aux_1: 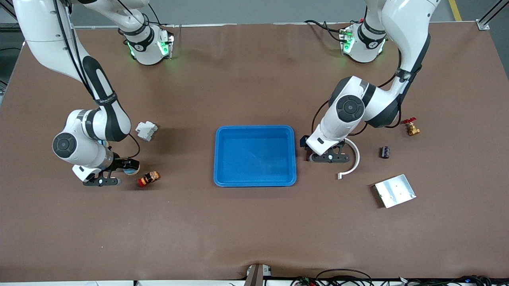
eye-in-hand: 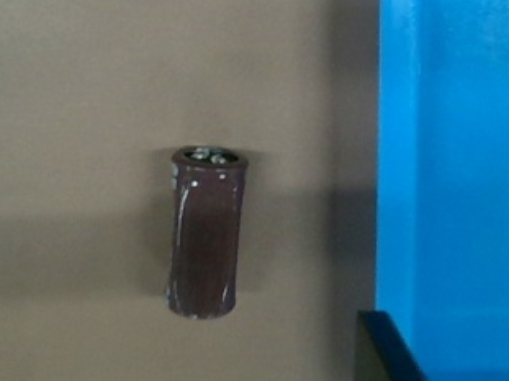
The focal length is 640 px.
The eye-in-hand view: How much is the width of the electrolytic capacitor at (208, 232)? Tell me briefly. Best guess: 2.5 centimeters.
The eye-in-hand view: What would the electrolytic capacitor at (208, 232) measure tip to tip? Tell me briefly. It's 6.6 centimeters long.
